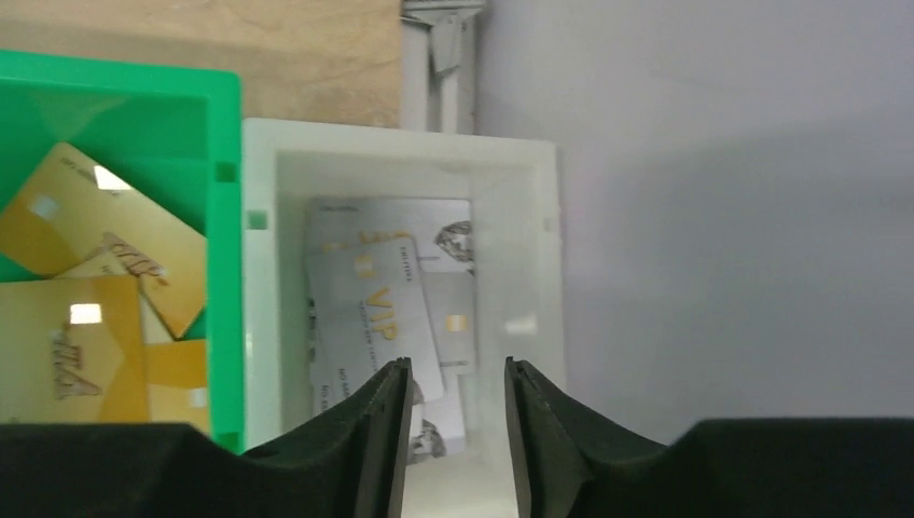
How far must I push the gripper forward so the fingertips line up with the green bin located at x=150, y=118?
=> The approach depth from the fingertips to the green bin located at x=150, y=118 is about 8.1 cm.
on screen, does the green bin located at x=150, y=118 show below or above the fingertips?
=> In the image, the green bin located at x=150, y=118 is above the fingertips.
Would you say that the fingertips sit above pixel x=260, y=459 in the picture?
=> Yes.
